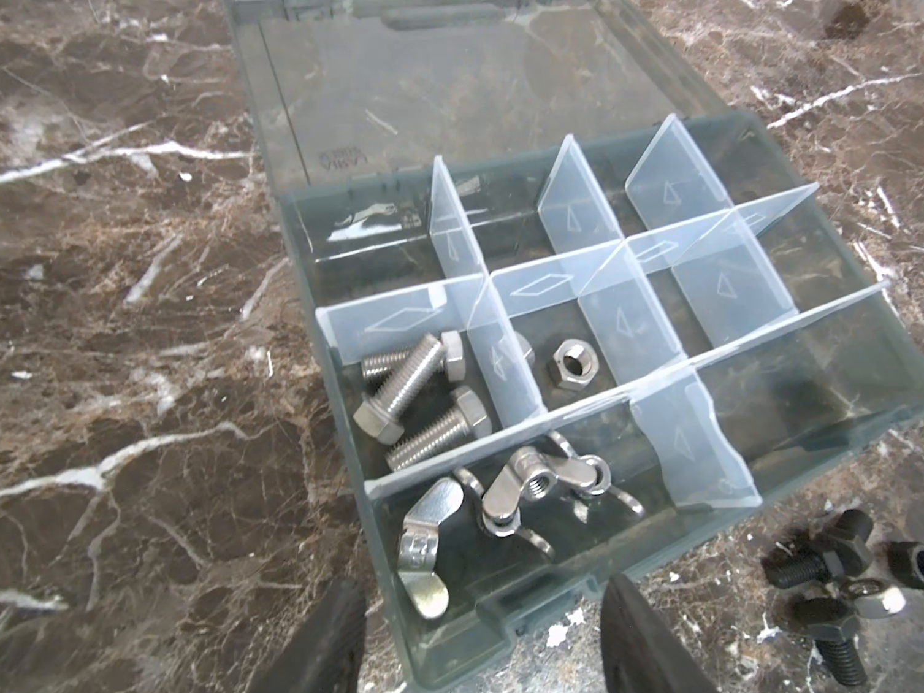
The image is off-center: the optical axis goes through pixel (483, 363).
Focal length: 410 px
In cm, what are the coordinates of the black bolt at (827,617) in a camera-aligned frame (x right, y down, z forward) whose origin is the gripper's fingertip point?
(16.8, 6.4, 10.5)
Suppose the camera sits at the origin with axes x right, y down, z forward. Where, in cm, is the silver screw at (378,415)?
(-4.5, 2.0, 18.3)
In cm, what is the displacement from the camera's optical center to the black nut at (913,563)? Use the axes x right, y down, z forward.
(23.5, 10.0, 22.4)
